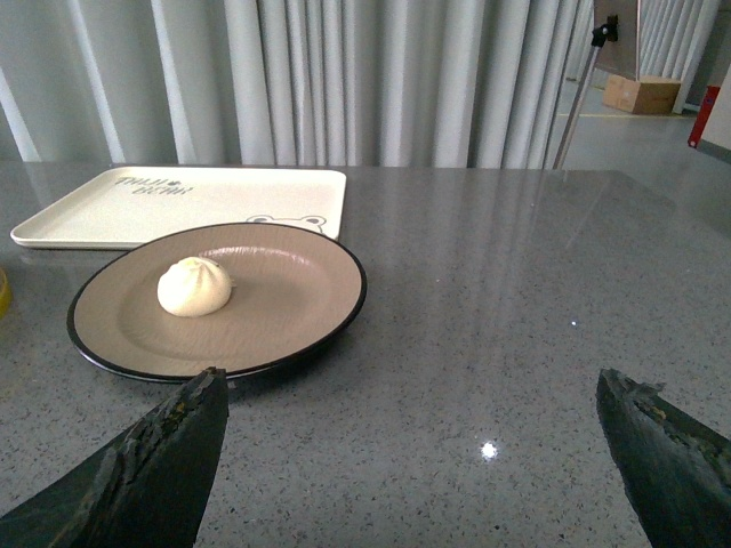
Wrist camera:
Query: Estimate the distance that separates the surface at 187,118 and the surface at 474,360. In inches, please.
Result: About 24.6 inches.
Query: does the camera sit more than 10 inches from the surface at 471,242
Result: Yes.
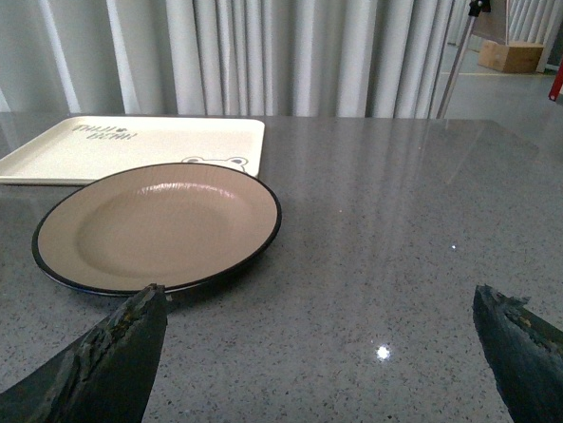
Query: Estimate the distance that separates the surface at 96,48 and the surface at 9,94. In inches, please.
Result: About 8.2 inches.
Query: does the camera sit more than 10 inches from the surface at 96,48
Result: Yes.
